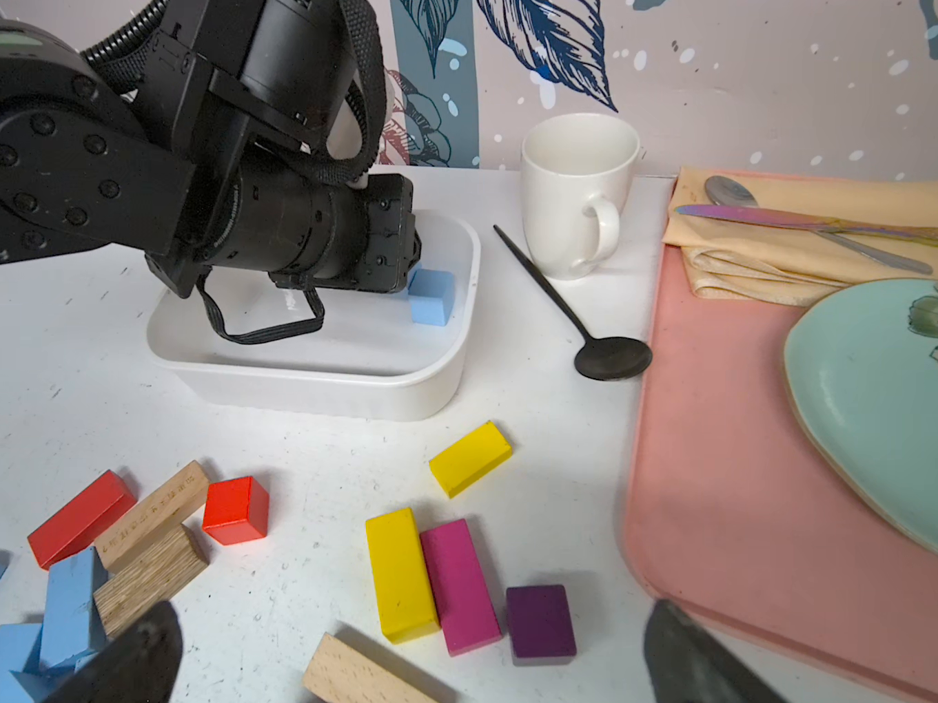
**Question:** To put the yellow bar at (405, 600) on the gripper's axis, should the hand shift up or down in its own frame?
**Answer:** For pointing at the yellow bar at (405, 600), the required vertical shift in the end effector's frame is down.

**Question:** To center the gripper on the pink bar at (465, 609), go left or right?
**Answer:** From what I can see, right.

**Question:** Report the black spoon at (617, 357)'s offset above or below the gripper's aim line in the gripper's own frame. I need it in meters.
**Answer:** The up/down move of the end effector in its own frame that lines it up with the black spoon at (617, 357) is 0.055 meters down.

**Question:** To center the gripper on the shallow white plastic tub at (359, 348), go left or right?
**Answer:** From what I can see, left.

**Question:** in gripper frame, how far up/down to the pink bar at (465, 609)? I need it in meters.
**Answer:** For the arm to point straight at the pink bar at (465, 609), its up/down shift in the end effector's frame is 0.132 meters down.

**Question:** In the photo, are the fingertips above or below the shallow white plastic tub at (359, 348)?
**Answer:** The fingertips appear below the shallow white plastic tub at (359, 348) in the photo.

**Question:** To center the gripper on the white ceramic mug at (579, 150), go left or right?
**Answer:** From what I can see, right.

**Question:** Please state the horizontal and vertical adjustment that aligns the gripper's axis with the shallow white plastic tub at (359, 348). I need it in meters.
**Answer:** It's 0.047 meters to the left and 0.076 meters down in the gripper's frame.

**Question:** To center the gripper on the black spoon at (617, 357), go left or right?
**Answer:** From what I can see, right.

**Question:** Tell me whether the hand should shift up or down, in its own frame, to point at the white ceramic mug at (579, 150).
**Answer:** In gripper coordinates, pointing straight at the white ceramic mug at (579, 150) requires the gripper to move up.

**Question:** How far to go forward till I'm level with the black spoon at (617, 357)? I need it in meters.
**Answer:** 0.228 meters in the pointing direction.

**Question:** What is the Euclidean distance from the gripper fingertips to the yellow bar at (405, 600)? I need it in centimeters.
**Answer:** My estimate: 16.0 centimeters.

